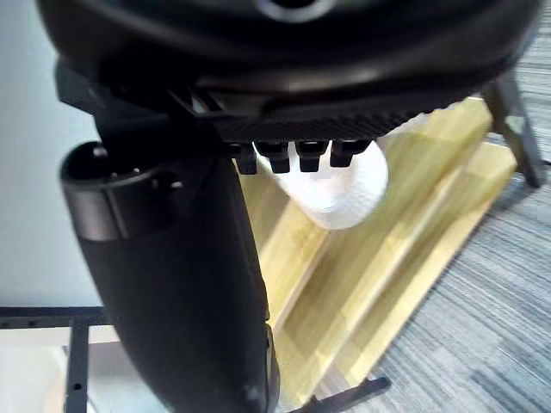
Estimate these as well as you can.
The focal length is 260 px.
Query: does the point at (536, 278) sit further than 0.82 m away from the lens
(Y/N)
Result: N
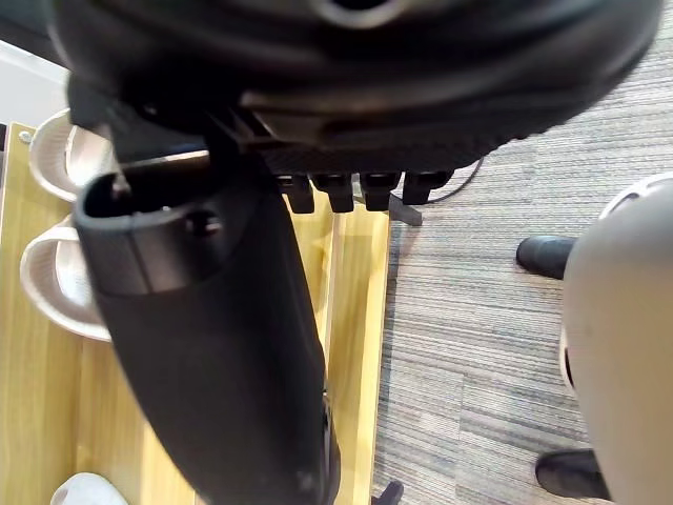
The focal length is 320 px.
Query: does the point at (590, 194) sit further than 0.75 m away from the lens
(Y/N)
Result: N
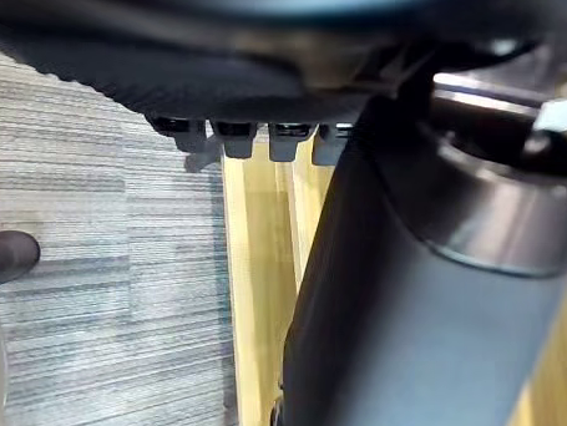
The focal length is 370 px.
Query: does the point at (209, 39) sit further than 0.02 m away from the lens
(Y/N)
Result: Y
